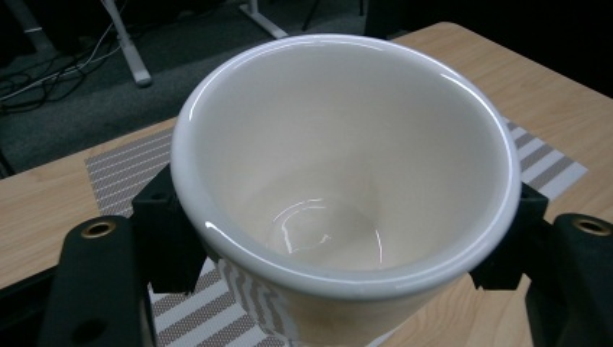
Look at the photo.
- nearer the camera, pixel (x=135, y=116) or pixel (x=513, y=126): pixel (x=513, y=126)
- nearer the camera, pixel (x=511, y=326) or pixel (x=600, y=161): pixel (x=511, y=326)
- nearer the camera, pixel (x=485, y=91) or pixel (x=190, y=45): pixel (x=485, y=91)
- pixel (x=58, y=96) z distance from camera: 141.9 cm
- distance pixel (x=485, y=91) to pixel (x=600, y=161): 15.0 cm
